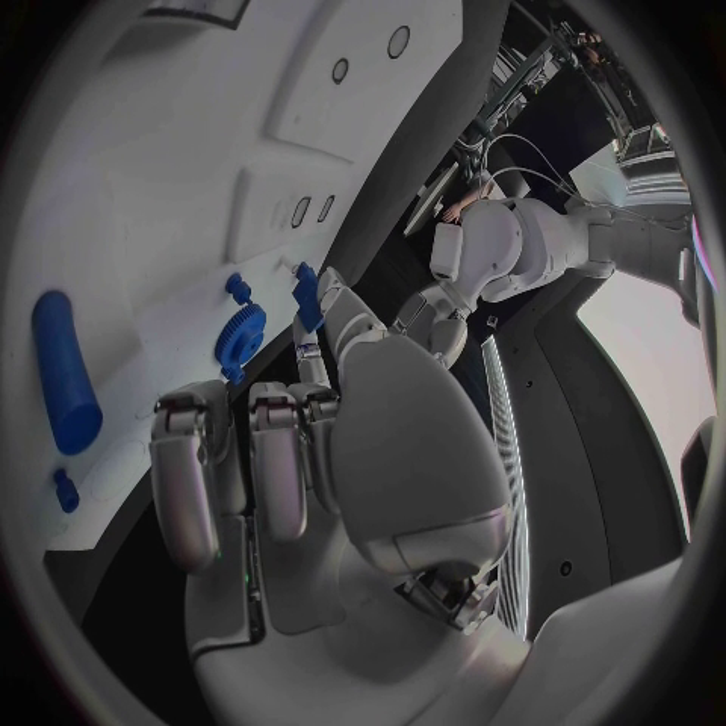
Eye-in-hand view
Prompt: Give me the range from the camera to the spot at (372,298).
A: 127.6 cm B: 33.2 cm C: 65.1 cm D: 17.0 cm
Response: A: 127.6 cm

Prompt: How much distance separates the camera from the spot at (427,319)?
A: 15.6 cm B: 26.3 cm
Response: B: 26.3 cm

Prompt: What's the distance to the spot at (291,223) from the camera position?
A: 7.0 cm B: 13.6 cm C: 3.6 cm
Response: B: 13.6 cm

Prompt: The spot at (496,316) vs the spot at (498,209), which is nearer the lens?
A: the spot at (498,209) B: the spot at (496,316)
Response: A: the spot at (498,209)

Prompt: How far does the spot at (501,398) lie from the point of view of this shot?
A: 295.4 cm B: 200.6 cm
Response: B: 200.6 cm

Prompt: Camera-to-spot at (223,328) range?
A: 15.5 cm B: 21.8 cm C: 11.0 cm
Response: A: 15.5 cm

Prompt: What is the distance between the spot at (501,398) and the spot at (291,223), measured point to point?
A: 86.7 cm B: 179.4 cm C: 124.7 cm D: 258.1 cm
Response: D: 258.1 cm

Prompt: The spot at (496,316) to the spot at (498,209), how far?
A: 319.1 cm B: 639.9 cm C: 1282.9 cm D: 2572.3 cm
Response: A: 319.1 cm

